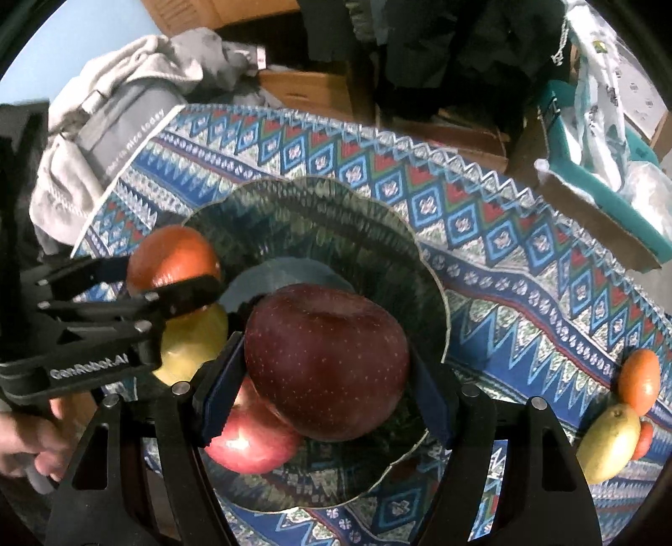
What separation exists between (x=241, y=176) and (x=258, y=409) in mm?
238

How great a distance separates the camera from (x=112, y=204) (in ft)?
1.007

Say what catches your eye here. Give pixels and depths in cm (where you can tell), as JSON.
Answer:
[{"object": "yellow-green fruit", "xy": [606, 442]}, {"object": "dark red apple", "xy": [325, 360], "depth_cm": 7.9}]

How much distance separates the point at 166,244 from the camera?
13.7cm

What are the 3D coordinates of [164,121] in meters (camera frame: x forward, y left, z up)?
(0.343, 0.289, 0.272)

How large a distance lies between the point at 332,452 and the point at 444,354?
0.109 m

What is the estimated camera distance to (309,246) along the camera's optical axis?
21.9cm

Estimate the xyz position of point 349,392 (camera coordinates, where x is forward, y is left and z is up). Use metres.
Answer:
(0.077, -0.008, -0.039)

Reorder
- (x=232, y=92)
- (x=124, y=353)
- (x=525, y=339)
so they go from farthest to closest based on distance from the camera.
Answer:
(x=232, y=92), (x=525, y=339), (x=124, y=353)

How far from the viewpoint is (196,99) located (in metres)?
0.509

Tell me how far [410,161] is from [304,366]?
7.97 inches

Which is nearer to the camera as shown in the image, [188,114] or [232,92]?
[188,114]

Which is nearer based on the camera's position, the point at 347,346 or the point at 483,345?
the point at 347,346

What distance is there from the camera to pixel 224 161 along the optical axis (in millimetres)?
277

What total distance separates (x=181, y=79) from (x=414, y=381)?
0.574 metres

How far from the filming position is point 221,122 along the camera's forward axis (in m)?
0.293

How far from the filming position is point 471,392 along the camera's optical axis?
0.226 ft

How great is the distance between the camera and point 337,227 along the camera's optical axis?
20.1cm
